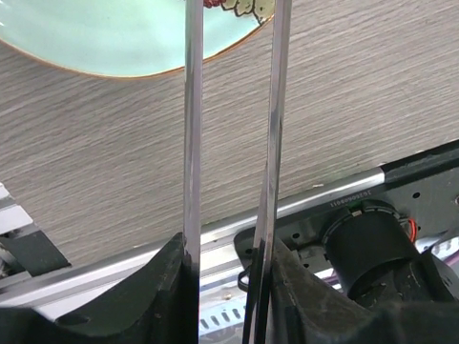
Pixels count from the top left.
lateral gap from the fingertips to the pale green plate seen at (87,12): left by 0.07 m
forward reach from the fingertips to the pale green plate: 0.12 m
